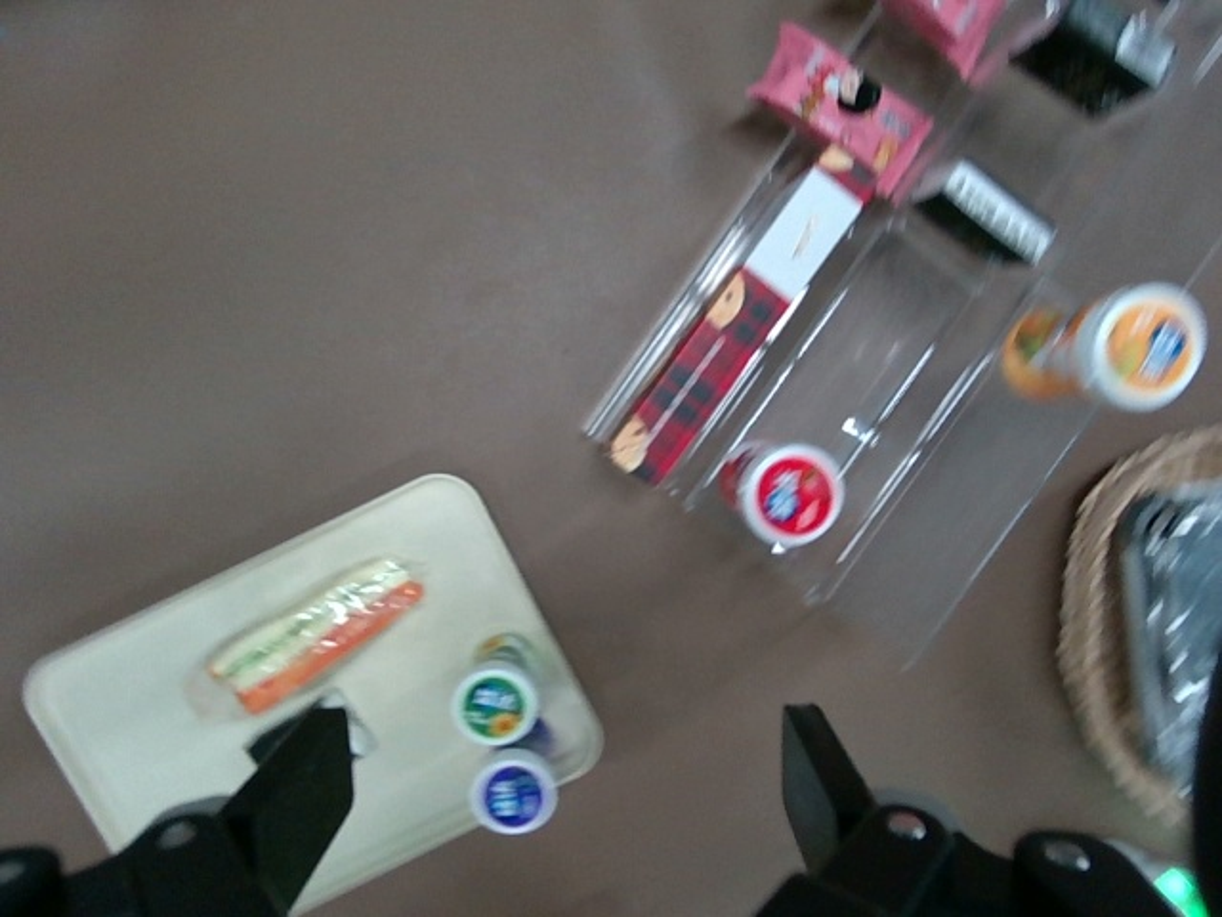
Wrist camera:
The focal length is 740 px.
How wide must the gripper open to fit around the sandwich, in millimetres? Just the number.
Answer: 48
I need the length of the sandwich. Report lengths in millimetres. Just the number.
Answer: 144
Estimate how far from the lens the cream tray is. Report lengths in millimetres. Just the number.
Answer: 567
